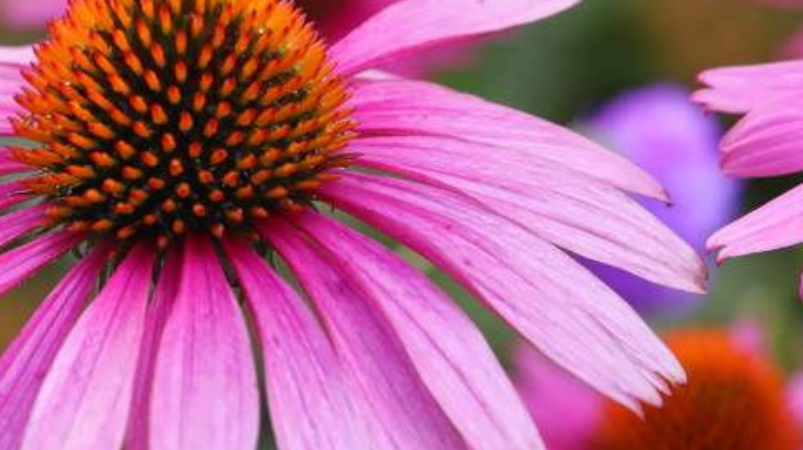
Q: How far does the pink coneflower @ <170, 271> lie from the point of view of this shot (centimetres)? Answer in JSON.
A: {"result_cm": 30.8}
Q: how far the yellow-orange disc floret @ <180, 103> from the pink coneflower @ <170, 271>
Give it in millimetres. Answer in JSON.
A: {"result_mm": 19}
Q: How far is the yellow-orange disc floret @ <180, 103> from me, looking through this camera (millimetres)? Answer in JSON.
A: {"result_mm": 317}
